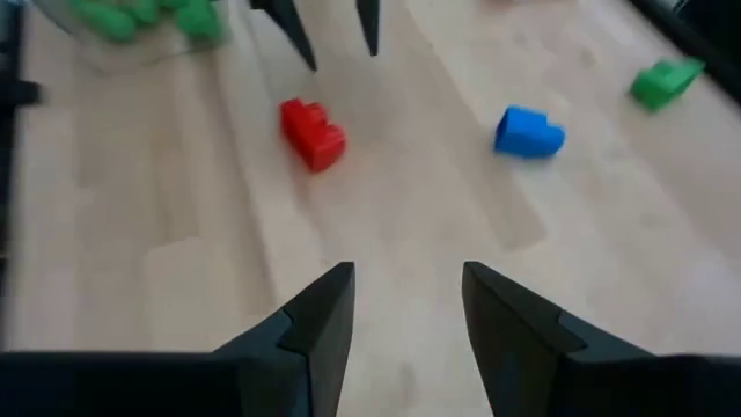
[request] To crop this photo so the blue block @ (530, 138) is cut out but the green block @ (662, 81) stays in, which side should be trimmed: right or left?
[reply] left
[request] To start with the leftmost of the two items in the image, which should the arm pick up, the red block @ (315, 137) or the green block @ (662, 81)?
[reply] the red block
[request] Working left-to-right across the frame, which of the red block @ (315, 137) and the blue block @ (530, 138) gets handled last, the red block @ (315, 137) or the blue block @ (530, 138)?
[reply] the blue block
